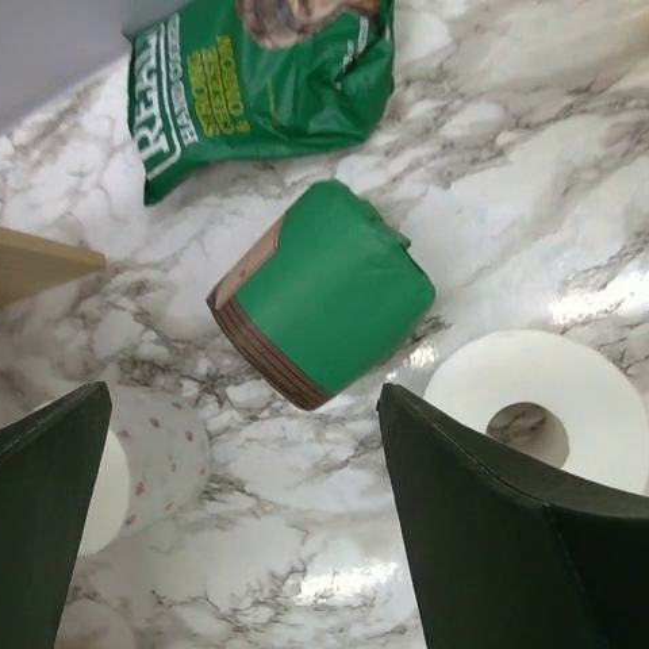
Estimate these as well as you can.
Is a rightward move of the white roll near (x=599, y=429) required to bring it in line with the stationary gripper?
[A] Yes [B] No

B

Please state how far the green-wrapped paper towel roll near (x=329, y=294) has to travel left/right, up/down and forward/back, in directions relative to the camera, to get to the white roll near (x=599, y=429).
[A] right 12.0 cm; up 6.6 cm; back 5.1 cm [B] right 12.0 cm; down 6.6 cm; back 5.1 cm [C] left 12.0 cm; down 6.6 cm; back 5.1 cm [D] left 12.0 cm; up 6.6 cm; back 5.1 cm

B

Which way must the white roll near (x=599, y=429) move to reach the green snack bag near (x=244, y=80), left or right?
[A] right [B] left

B

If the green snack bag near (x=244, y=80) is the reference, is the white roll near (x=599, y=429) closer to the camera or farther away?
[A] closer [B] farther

A

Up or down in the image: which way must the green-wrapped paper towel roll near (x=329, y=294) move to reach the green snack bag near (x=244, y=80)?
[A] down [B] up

B

